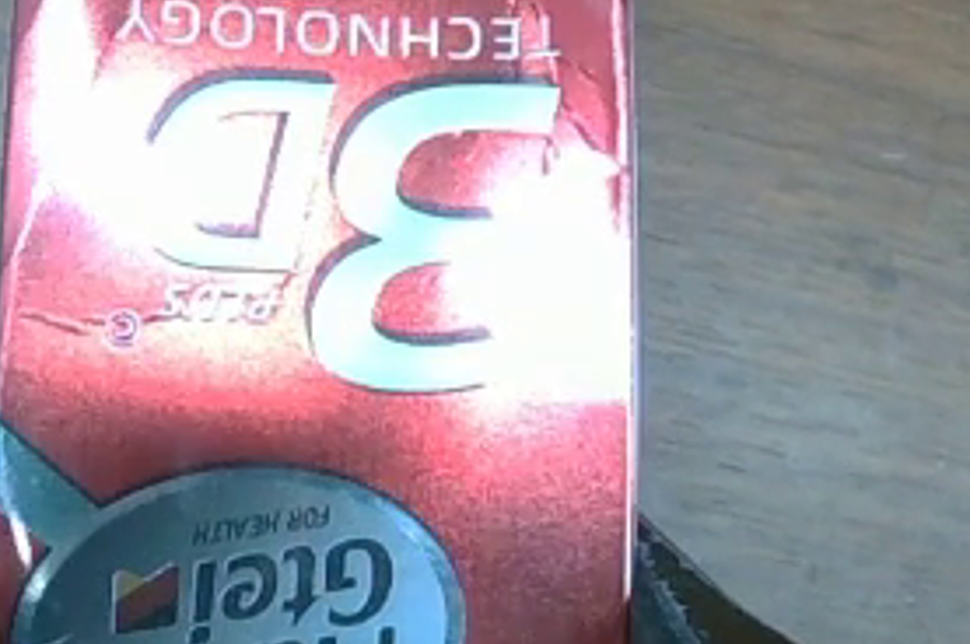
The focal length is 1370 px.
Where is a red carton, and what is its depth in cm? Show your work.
Pixel: (309, 551)
Endpoints: (9, 136), (632, 149)
Apparent size = √((632 - 9)² + (149 - 136)²) = 623 px
Real size ≈ 5.4 cm
Distance from the camera = focal length × real size / apparent size = 1370 × 5.4 / 623 = 11.9 cm
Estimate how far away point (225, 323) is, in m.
0.113
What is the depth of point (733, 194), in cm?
15.9
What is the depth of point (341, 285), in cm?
11.5
